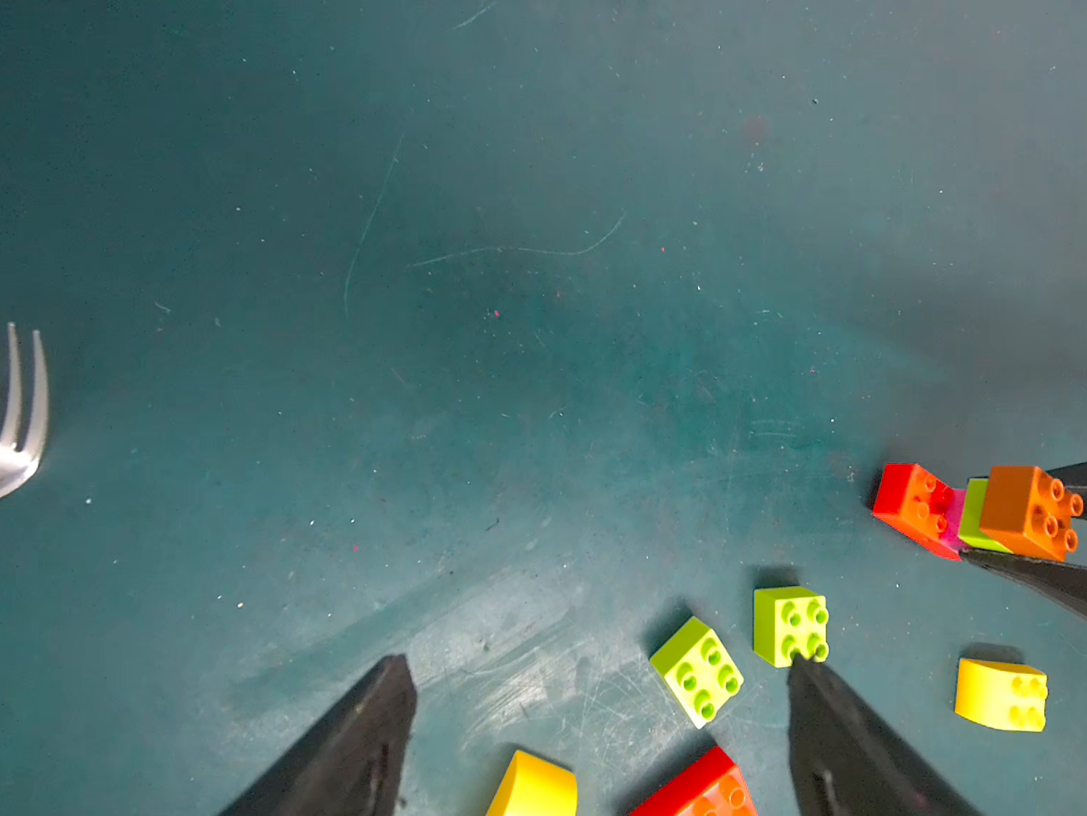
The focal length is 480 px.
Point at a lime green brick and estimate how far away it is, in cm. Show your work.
Pixel: (700, 673)
Opposite edges: (671, 690), (726, 651)
Size in pixels = √((726 - 671)² + (690 - 651)²) = 67 px
Actual size ≈ 3.2 cm
Depth = focal length · actual size / size in pixels = 480 · 3.2 / 67 = 22.9 cm
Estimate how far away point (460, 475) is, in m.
0.22
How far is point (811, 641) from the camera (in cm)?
25.0
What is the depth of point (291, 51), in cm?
20.5
